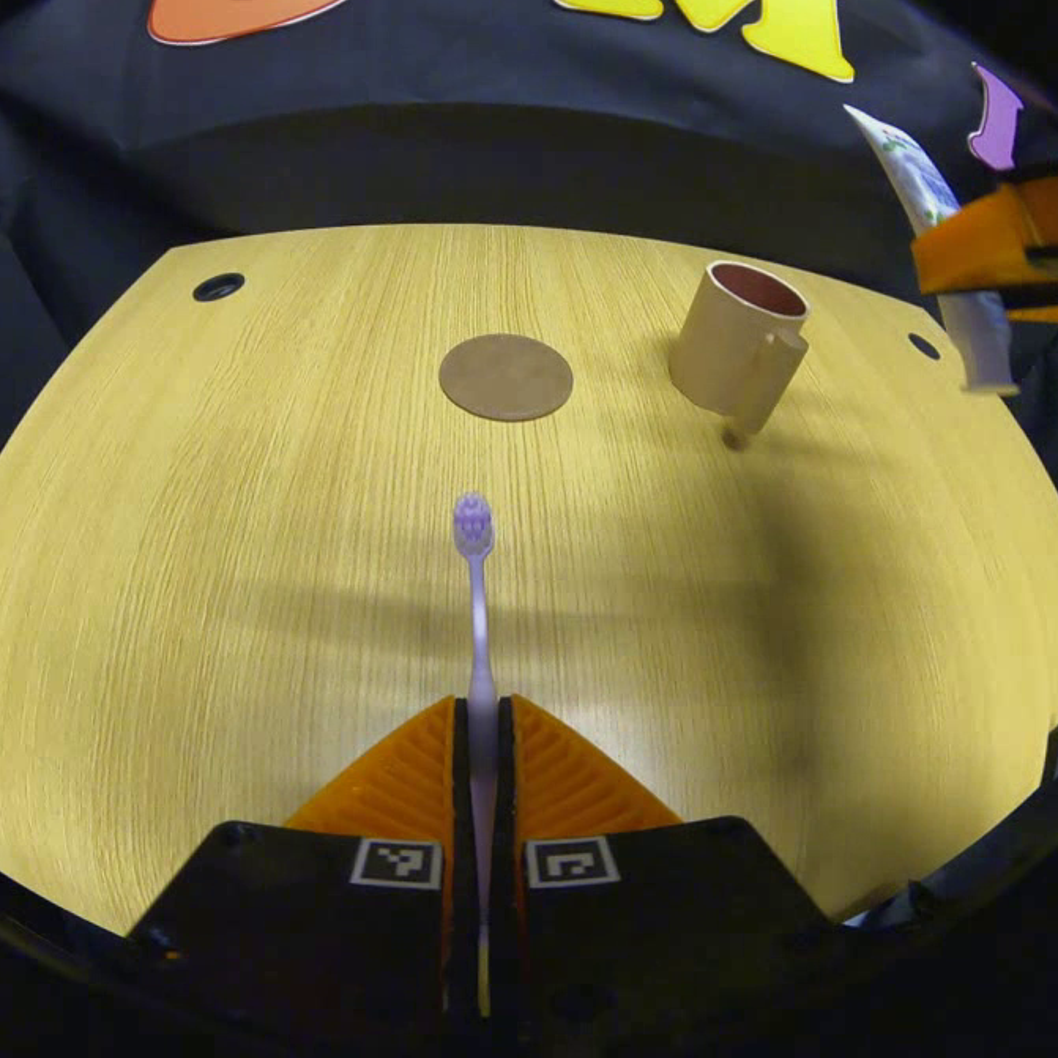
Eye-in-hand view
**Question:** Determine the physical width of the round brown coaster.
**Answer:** 8.7 centimeters wide.

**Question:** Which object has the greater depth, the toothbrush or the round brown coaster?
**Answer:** The round brown coaster is deeper.

